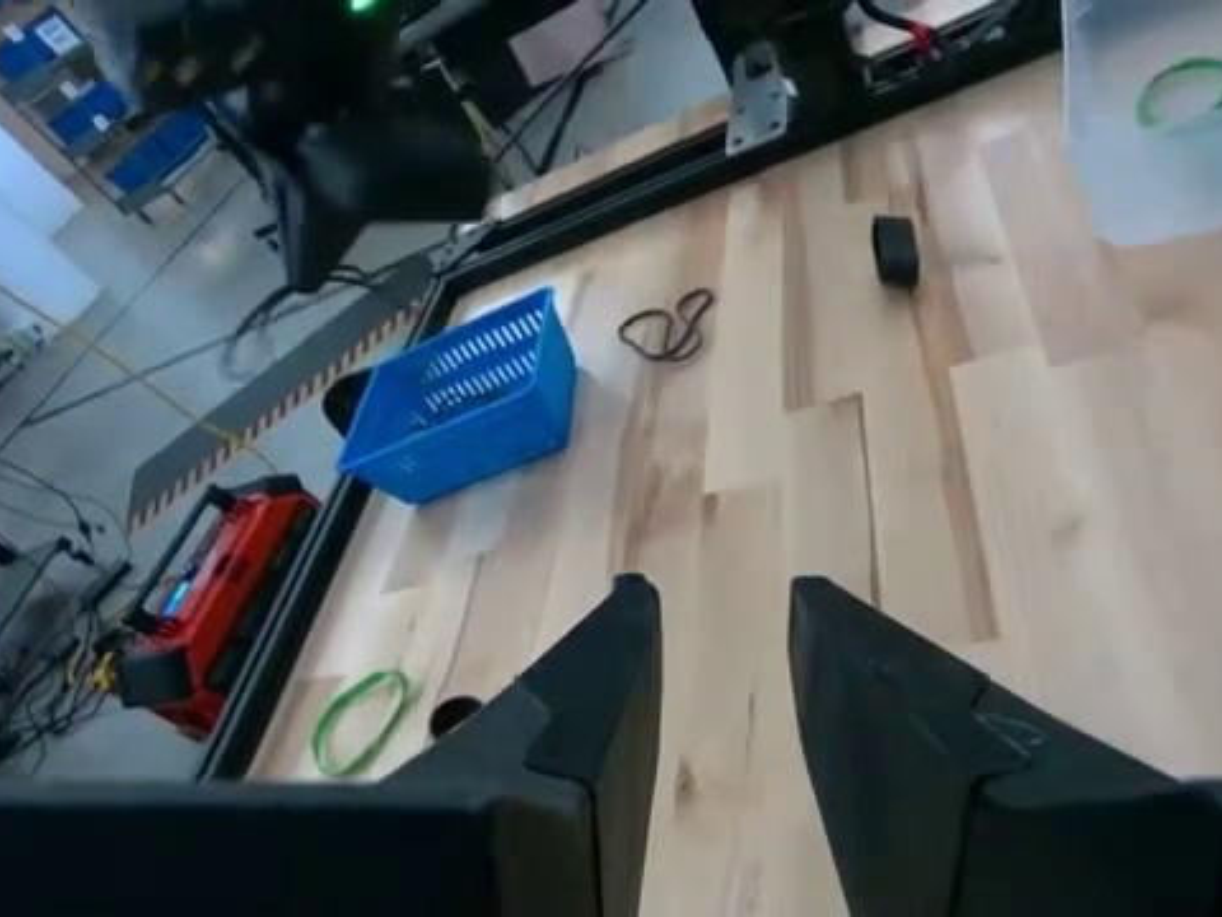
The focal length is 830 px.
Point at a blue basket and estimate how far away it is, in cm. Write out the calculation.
Position in the image: (421, 447)
Edge pixels: (341, 453), (573, 360)
Apparent size = √((573 - 341)² + (453 - 360)²) = 250 px
Actual size ≈ 16.2 cm
Distance = focal length × actual size / apparent size = 830 × 16.2 / 250 = 53.8 cm
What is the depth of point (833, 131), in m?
0.612
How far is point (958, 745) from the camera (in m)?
0.063
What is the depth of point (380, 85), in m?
0.316
